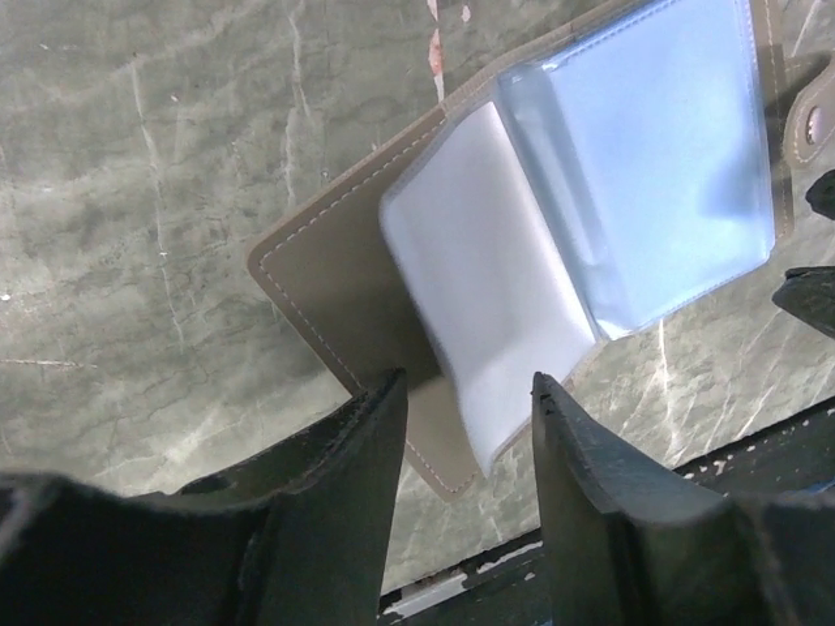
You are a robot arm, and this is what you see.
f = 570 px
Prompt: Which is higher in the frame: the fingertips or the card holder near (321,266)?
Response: the card holder near (321,266)

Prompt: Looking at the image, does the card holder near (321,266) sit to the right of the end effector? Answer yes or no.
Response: no

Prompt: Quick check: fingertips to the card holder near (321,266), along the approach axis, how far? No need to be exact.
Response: 0.02 meters

